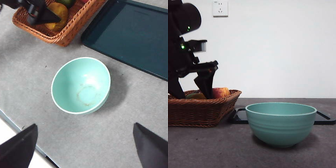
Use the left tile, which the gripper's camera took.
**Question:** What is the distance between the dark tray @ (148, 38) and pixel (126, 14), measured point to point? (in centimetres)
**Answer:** Approximately 9.4 cm.

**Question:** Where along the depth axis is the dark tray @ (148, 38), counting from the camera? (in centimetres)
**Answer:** Around 39.2 cm.

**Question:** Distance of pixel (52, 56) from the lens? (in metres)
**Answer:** That's 0.462 m.

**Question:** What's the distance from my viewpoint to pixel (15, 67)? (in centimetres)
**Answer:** Looks like 48.4 cm.

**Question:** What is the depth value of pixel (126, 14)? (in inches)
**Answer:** Depth: 17.4 in.

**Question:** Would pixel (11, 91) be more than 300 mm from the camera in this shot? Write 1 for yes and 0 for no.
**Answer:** 1

